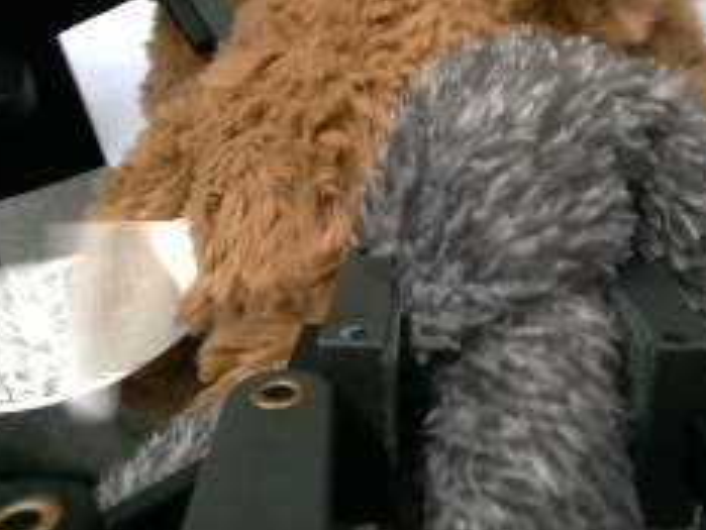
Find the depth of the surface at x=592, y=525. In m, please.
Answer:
about 0.063 meters
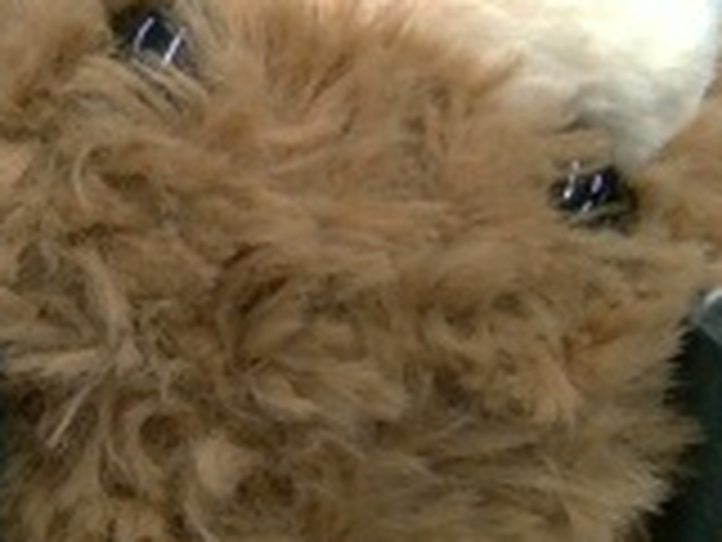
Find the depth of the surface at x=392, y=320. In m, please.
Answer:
about 0.079 meters
